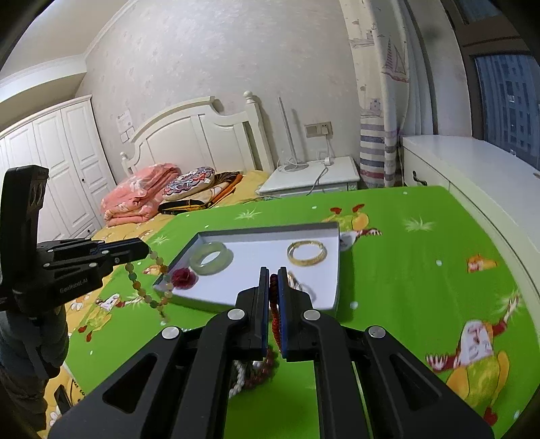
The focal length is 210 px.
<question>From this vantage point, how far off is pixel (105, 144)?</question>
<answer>around 1737 millimetres</answer>
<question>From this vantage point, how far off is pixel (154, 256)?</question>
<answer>around 196 millimetres</answer>
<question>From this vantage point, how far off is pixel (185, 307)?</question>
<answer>around 289 millimetres</answer>
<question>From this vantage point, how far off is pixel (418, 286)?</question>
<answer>around 209 millimetres</answer>
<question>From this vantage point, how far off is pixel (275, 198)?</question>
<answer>around 1079 millimetres</answer>
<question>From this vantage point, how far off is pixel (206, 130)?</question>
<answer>around 1361 millimetres</answer>
